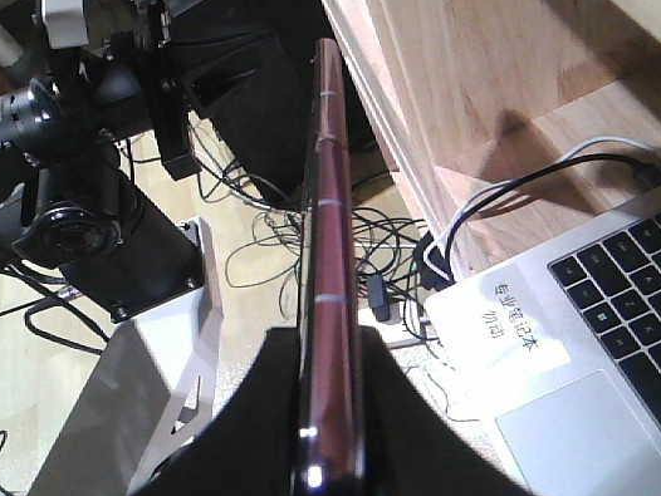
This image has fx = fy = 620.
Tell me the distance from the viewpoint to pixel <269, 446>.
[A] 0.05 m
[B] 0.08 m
B
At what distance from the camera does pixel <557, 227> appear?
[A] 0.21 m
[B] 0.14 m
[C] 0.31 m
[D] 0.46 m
D
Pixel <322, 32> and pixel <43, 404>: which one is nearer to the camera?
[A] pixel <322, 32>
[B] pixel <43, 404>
A
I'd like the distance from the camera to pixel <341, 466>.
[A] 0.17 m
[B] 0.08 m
B
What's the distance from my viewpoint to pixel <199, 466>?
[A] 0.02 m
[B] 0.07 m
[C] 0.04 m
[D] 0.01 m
B
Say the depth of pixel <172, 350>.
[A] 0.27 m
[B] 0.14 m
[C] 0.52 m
C
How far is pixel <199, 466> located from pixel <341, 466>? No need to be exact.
0.02 m.
